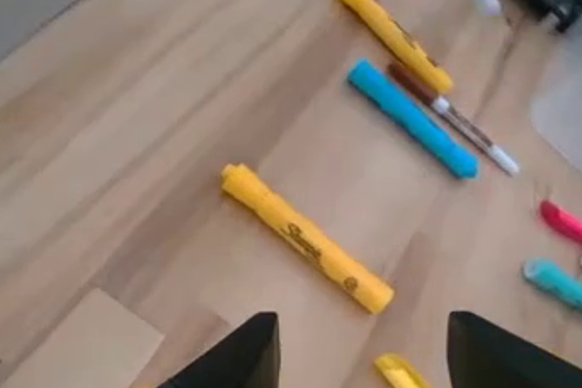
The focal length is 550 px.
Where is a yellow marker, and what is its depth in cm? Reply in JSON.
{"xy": [242, 182], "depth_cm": 31.1}
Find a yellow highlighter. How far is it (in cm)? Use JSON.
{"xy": [399, 370], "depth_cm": 31.2}
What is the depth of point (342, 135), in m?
0.383
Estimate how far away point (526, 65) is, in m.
0.541
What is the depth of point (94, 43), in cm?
31.9
